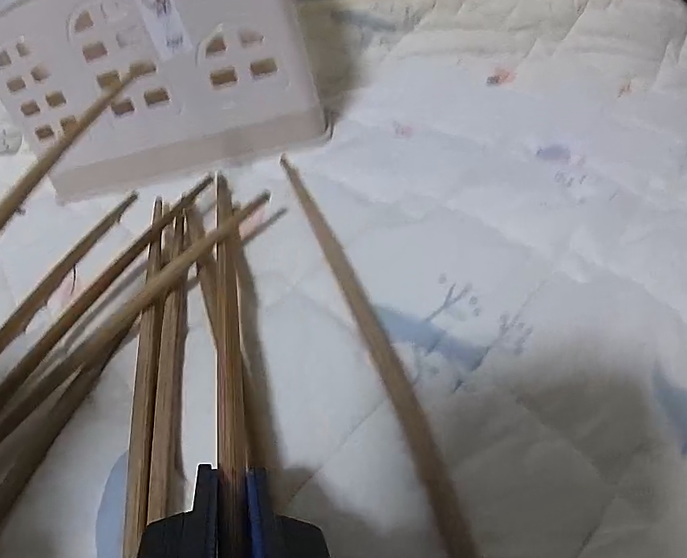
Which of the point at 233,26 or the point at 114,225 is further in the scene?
the point at 114,225

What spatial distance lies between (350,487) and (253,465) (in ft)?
0.101

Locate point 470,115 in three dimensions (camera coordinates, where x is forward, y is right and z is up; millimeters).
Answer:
(288, 82, 101)

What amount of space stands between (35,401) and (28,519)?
52 mm

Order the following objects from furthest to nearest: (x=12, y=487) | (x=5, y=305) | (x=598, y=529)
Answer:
(x=5, y=305)
(x=12, y=487)
(x=598, y=529)

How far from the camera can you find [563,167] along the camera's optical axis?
235mm

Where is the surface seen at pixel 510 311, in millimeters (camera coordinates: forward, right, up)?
(171, 61, -10)

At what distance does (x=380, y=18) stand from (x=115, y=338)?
0.286 metres

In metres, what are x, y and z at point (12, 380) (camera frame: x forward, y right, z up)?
(0.170, -0.137, -0.040)

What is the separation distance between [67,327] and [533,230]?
0.205m

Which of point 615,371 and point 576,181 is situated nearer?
point 615,371

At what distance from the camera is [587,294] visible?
17.2cm

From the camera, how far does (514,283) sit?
0.594 feet

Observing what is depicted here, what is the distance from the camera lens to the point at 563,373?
14.9 centimetres

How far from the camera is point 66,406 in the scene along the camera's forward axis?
16.3cm

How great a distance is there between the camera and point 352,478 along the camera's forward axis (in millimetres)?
133

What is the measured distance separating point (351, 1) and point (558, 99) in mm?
157

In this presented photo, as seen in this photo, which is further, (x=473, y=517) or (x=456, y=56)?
(x=456, y=56)

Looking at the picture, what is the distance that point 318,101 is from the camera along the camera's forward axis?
10.77 inches

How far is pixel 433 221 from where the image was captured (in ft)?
0.702

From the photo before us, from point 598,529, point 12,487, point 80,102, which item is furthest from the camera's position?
point 80,102

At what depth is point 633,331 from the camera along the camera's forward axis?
0.513ft

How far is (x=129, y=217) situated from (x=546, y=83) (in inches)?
11.51
